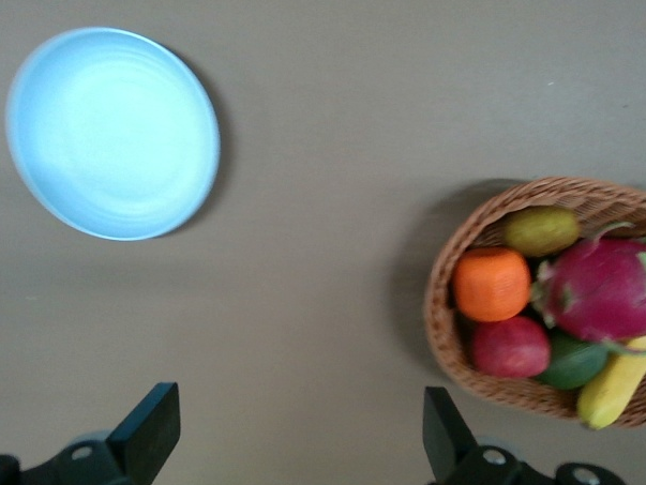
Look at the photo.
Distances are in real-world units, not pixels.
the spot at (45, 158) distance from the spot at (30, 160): 0.013m.
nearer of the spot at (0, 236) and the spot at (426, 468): The spot at (0, 236).
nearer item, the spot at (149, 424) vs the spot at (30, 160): The spot at (149, 424).
